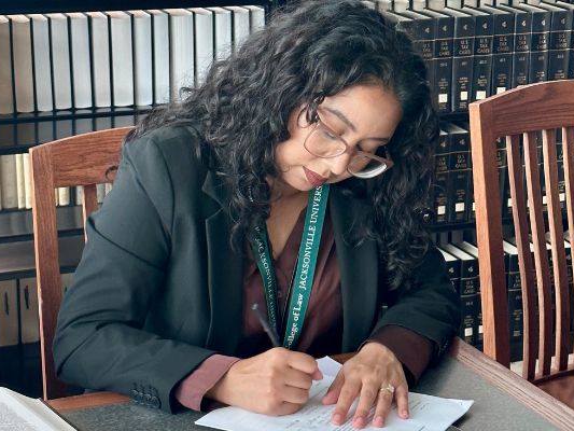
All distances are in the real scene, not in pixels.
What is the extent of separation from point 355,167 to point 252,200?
0.16 metres

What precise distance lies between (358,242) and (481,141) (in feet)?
0.84

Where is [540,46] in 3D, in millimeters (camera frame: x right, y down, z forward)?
(652, -434, 2818)

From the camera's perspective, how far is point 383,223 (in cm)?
171

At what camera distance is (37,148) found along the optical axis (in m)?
1.56

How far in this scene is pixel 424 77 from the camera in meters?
1.62

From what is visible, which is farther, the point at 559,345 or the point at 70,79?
the point at 70,79

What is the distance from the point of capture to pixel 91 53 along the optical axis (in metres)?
2.59

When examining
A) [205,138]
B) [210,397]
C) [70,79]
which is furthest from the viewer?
[70,79]

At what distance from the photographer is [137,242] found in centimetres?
150

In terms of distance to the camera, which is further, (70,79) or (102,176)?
(70,79)

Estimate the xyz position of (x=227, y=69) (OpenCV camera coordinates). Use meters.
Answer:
(-0.09, -0.22, 1.66)

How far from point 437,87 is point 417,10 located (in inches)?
8.6

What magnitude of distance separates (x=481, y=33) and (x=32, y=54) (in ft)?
3.65

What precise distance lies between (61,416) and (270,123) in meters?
0.52

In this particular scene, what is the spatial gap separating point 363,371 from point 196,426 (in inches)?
9.3

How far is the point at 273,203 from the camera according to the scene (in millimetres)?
1680

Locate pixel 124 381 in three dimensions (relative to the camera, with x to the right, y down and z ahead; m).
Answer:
(-0.20, 0.21, 1.38)

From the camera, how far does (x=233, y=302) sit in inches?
62.0

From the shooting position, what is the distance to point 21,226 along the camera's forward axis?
2.63 meters

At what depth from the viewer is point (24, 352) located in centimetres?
283

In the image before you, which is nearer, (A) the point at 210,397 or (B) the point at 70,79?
(A) the point at 210,397

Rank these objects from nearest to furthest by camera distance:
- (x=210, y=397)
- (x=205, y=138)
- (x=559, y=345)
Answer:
(x=210, y=397), (x=205, y=138), (x=559, y=345)
